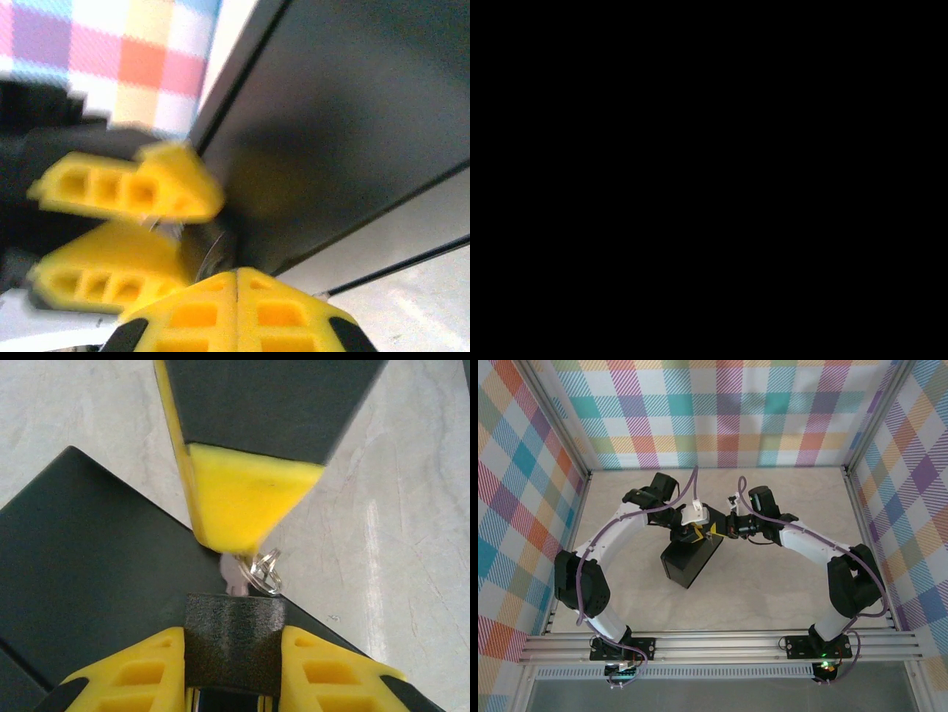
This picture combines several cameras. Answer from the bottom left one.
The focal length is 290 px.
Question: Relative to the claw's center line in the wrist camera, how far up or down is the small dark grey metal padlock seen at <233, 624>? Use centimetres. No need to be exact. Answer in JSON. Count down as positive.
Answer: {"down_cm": -1}

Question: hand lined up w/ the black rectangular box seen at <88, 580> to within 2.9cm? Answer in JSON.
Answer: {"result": false}

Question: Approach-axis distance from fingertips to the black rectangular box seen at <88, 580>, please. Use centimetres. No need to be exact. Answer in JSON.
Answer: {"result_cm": 2}

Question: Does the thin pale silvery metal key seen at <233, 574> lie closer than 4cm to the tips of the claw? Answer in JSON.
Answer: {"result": true}

